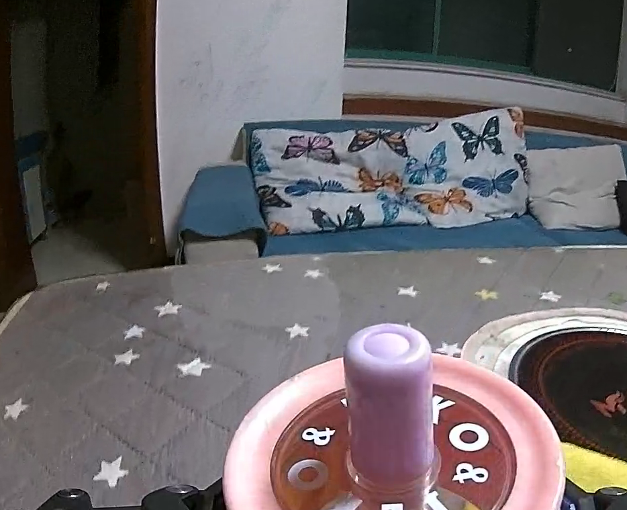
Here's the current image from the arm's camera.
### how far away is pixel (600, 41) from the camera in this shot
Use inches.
106.1

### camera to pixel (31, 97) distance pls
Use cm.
340.3

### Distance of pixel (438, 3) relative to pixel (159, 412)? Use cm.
285.1

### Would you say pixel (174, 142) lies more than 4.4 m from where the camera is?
Nope.

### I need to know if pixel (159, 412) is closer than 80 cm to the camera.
Yep.

